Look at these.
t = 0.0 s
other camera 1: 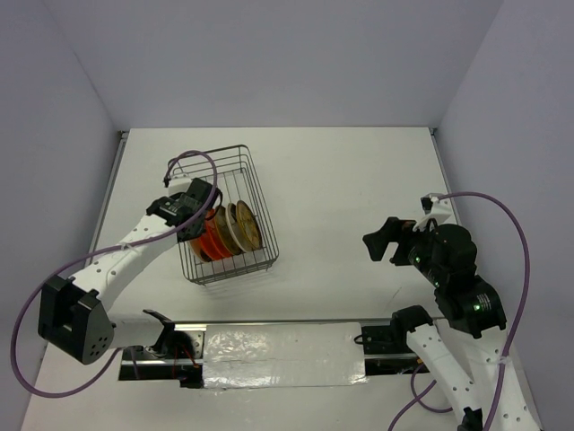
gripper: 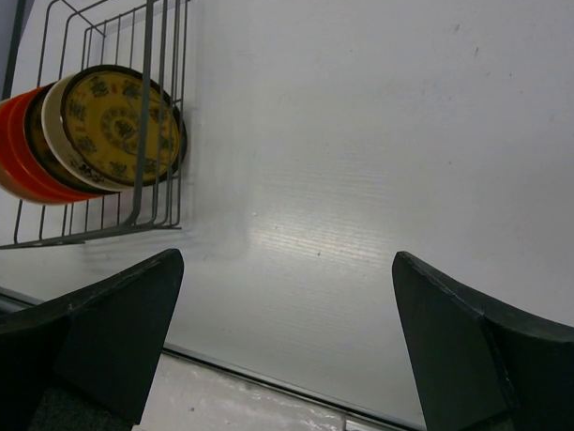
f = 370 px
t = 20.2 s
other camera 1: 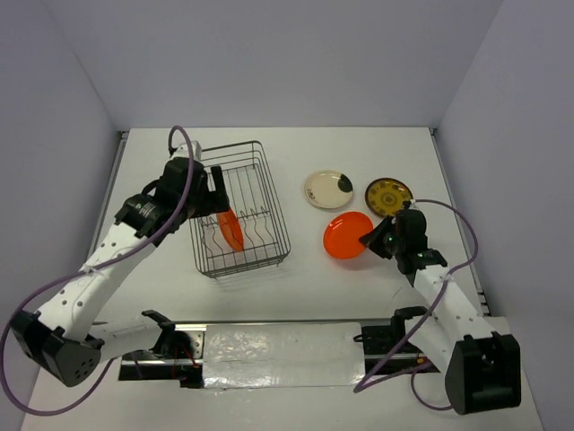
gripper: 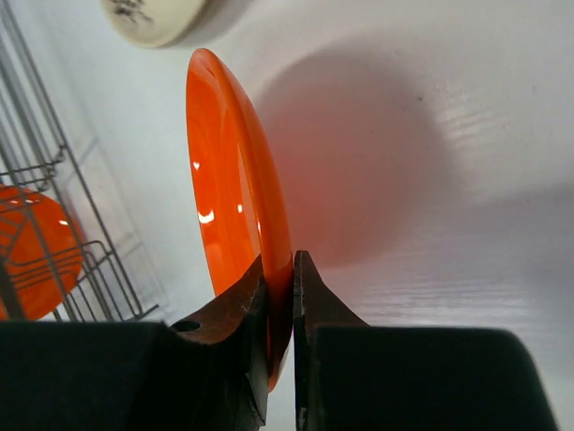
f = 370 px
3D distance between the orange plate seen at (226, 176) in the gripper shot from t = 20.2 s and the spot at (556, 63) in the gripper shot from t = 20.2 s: 0.173 m.
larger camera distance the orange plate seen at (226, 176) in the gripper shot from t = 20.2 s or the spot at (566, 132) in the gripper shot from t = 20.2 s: The orange plate seen at (226, 176) in the gripper shot from t = 20.2 s.
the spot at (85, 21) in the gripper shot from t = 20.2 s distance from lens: 0.318 m.
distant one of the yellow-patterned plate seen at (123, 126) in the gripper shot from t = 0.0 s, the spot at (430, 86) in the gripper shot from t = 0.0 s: The yellow-patterned plate seen at (123, 126) in the gripper shot from t = 0.0 s.
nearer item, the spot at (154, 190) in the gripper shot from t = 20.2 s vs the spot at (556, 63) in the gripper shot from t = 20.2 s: The spot at (556, 63) in the gripper shot from t = 20.2 s.
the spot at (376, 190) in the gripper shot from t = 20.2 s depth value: 0.189 m.
